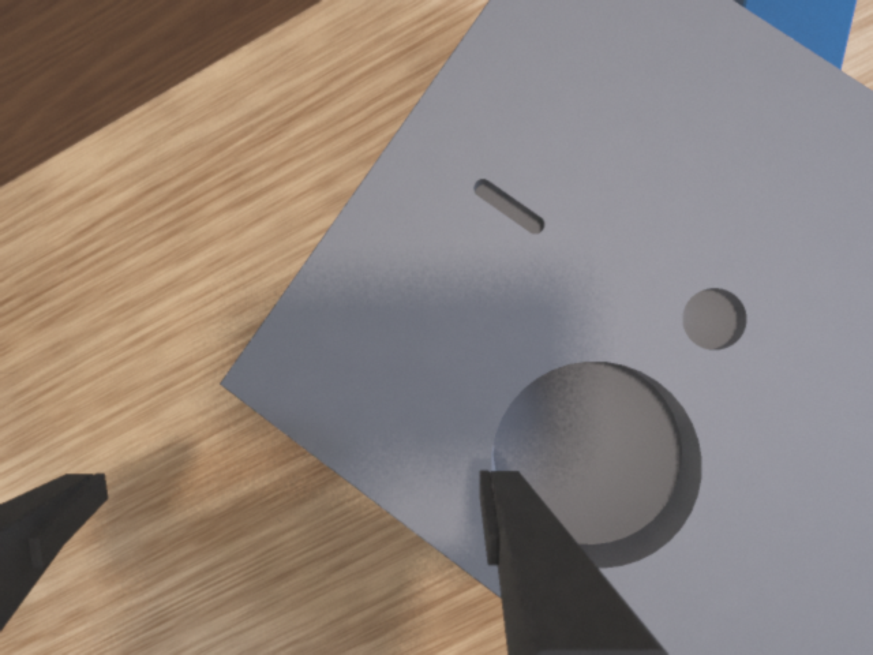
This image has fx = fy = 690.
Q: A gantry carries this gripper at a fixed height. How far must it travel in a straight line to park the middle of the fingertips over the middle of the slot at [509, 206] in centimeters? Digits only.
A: 7.7
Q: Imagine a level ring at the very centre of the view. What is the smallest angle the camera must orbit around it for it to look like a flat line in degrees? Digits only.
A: 84
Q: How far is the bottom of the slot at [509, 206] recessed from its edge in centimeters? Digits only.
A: 0.7
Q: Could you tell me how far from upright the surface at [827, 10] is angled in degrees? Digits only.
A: 90
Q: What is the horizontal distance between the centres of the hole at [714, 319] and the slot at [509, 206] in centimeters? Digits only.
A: 5.4
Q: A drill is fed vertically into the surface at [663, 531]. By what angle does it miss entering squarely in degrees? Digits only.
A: 90
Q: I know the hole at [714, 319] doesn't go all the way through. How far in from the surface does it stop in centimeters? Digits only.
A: 0.7
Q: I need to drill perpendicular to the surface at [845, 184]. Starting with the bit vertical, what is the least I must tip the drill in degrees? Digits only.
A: 0
